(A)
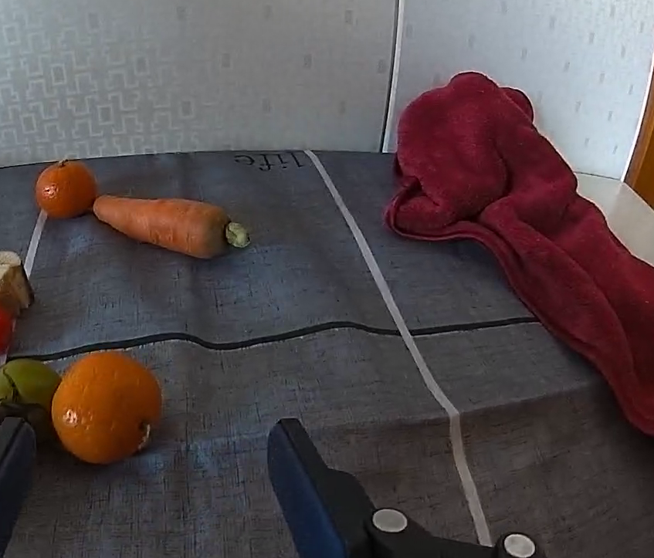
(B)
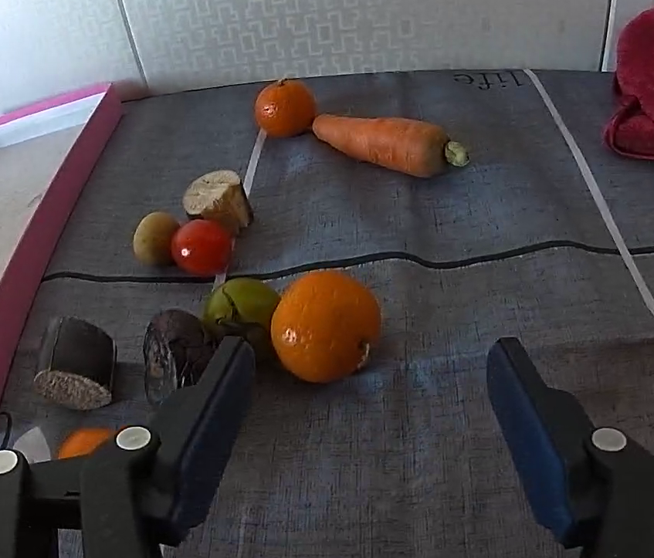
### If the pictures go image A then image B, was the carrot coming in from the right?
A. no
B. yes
A. no

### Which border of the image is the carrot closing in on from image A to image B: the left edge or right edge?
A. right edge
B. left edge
A. right edge

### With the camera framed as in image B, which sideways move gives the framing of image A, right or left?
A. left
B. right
B. right

